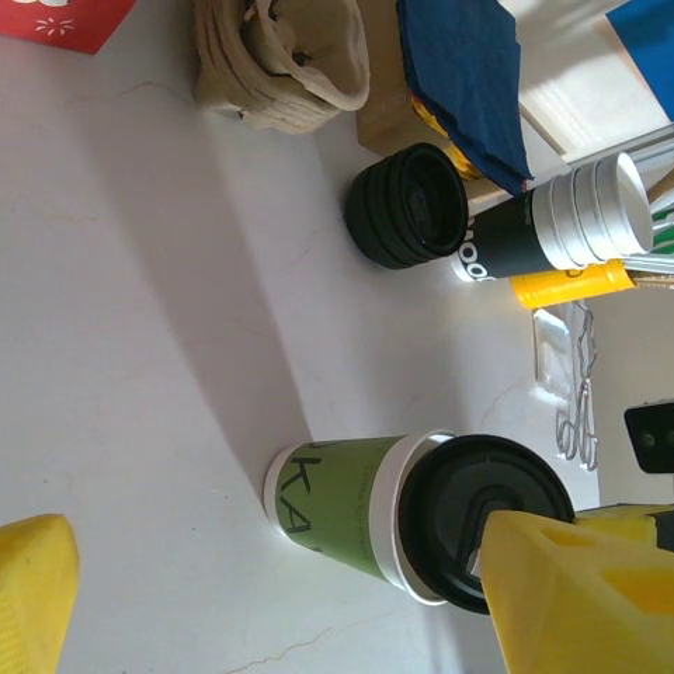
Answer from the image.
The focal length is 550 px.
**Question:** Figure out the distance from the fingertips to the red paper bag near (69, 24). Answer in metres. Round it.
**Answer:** The distance from the fingertips to the red paper bag near (69, 24) is 0.29 m.

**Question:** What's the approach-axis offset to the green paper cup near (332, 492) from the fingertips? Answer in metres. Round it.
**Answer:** Along the gripper's pointing direction, the green paper cup near (332, 492) lies ahead of the fingertips by 0.16 m.

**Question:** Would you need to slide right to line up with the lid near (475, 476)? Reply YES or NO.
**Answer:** YES.

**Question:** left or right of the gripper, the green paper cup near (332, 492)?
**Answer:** In this image, the green paper cup near (332, 492) sits on the gripper's right.

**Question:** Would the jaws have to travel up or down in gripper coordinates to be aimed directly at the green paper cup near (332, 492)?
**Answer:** To aim directly at the green paper cup near (332, 492), the end effector must shift, in its own frame, down.

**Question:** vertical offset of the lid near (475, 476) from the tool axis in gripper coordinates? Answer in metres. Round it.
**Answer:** The gripper's vertical error to the lid near (475, 476), expressed in its own frame, is 0.11 m down.

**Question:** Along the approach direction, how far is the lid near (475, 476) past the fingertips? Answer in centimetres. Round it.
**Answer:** Along the tool axis, the lid near (475, 476) sits beyond the tool tip by 15 cm.

